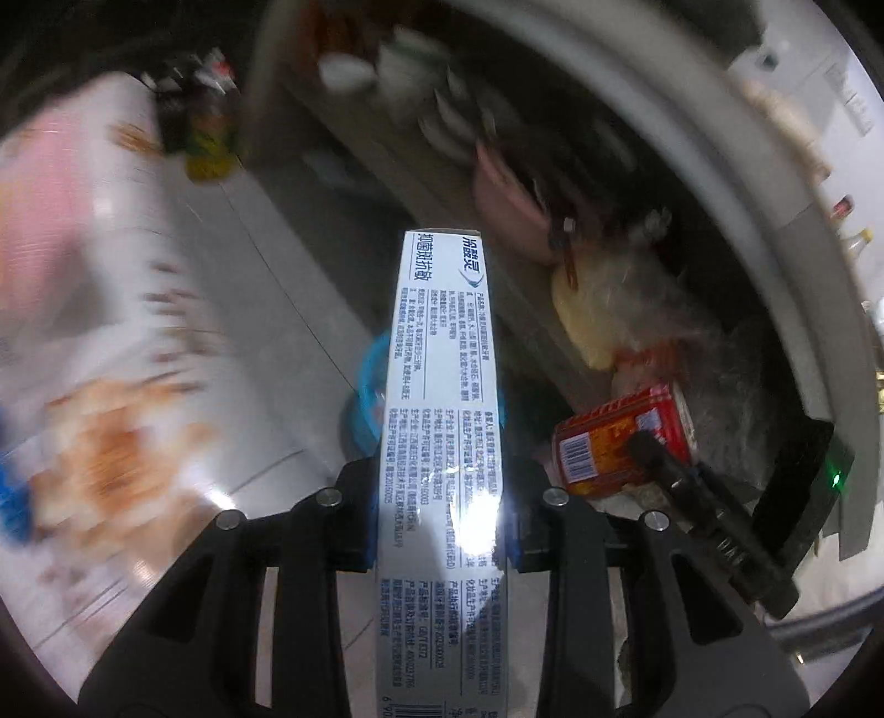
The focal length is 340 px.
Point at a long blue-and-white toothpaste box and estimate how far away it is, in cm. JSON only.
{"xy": [443, 353], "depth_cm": 10.7}
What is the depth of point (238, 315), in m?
0.625
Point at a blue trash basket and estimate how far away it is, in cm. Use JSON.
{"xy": [368, 398], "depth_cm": 47.0}
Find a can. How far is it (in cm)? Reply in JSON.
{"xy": [624, 441], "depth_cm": 17.5}
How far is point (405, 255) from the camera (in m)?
0.131
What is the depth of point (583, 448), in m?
0.193
